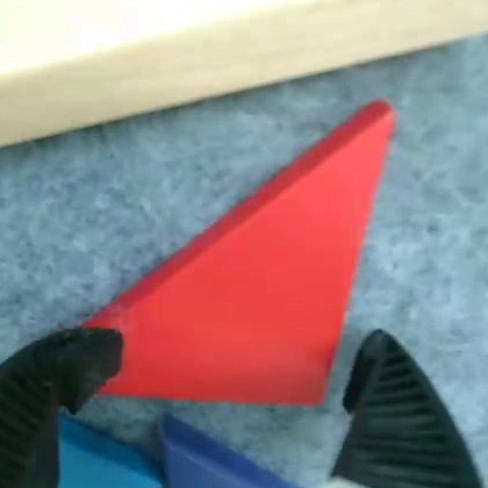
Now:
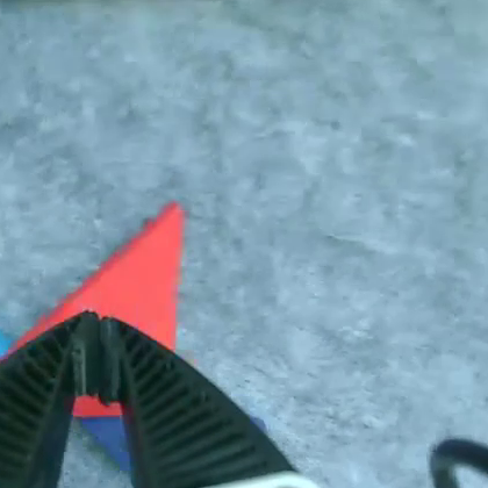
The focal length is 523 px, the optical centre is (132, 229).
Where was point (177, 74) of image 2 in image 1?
[212, 205]
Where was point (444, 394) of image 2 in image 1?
out of view
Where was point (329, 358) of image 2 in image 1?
hidden
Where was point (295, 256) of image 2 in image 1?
hidden
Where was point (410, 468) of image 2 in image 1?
out of view
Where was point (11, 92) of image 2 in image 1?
out of view
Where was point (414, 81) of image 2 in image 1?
out of view
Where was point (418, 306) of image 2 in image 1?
out of view
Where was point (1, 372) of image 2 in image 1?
on the gripper
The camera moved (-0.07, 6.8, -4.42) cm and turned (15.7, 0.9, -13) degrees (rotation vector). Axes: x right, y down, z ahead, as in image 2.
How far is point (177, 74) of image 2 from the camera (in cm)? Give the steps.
Match in image 1: (212, 205)
Lens distortion: small
Corrected for the turn = (212, 205) rotated by (-15.7, -0.9, 13) degrees = (193, 368)
Parallax in y = 368 − 74 = 294 px
Pixels from centre = 368 − 229 = 139 px
Depth = (focal length × move down − pixels from centre × move ahead) ÷ parallax = (523 × 6.8 − 139 × (-4.42)) ÷ 294 = (3556.4 − (-614.38)) ÷ 294 = 4170.78 ÷ 294 = 14.2 cm
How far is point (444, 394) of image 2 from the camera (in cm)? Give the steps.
Match in image 1: out of view, so can't triangulate
Depth by eye ≈ 17.1 cm
